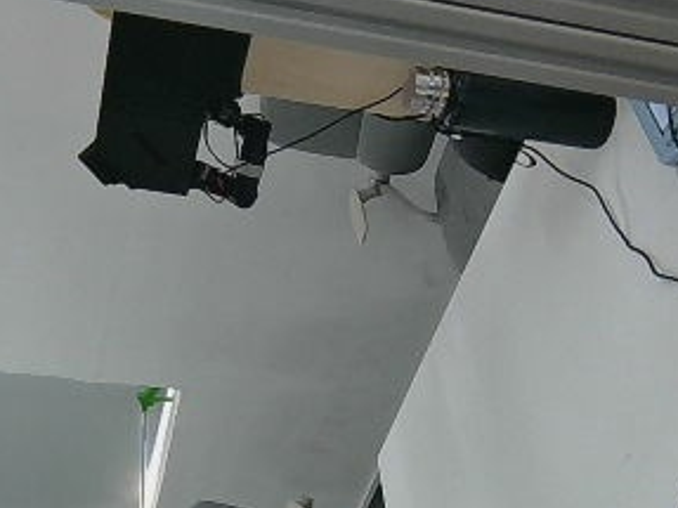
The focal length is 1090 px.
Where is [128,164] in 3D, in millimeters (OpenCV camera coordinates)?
(-248, -105, 1285)

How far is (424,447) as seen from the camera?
1.64 metres

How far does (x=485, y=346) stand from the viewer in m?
1.47

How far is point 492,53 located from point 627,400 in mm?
693

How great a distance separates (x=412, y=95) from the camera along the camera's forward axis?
1.20 metres

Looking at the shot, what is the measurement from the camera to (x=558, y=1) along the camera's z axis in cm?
48.4

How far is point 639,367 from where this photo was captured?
1.10 meters

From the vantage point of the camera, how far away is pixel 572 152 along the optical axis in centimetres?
129.7

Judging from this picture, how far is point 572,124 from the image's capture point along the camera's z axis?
1.22 meters

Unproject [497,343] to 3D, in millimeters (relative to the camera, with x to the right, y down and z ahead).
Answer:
(206, 118, 1433)

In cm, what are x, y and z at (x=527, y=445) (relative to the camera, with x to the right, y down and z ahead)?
(22.6, 23.0, 130.9)

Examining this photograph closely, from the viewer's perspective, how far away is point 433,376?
64.71 inches

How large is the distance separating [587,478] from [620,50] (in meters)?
0.75

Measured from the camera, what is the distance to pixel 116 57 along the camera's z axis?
3.919 ft
